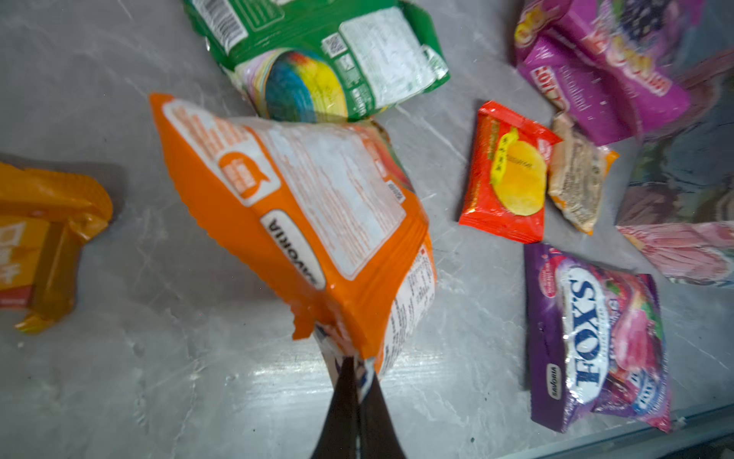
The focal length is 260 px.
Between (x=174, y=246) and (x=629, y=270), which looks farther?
(x=629, y=270)

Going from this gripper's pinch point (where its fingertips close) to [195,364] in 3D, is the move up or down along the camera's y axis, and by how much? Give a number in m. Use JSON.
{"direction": "down", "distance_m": 0.030}

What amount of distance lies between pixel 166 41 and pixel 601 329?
1.209 ft

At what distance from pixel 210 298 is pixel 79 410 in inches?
3.25

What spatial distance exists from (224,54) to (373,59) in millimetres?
92

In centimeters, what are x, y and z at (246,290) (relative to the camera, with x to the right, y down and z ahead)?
(-7.3, 4.0, 16.9)

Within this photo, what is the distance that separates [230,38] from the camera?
0.15m

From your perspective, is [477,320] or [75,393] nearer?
[75,393]

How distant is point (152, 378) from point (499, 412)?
259mm

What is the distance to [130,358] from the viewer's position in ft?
0.49

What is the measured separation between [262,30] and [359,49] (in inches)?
2.37

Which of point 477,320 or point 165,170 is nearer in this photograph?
point 165,170

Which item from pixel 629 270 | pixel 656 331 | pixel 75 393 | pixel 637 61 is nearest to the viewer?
pixel 75 393

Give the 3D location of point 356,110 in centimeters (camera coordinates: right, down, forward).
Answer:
(-0.1, -7.2, 17.3)

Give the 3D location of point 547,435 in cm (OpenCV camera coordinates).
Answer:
(17.2, 17.7, 23.2)

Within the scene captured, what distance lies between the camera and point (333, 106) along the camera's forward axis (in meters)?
0.17

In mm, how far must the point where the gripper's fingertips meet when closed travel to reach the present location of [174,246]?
135

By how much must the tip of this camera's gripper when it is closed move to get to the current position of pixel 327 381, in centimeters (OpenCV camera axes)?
(-2.1, 5.1, 8.6)

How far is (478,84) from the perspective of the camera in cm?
23.5

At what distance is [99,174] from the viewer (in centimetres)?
15.1

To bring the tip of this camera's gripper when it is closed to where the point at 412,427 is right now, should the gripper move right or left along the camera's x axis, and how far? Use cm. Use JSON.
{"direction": "right", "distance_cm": 4.2}

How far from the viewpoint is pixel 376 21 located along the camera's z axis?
0.18 m

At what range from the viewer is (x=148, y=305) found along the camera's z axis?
153 millimetres

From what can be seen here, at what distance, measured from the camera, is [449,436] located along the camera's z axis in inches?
8.03

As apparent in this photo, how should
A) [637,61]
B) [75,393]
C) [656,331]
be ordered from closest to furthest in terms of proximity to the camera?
[75,393], [637,61], [656,331]

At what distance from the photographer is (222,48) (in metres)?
0.15

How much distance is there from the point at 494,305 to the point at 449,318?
0.05 metres
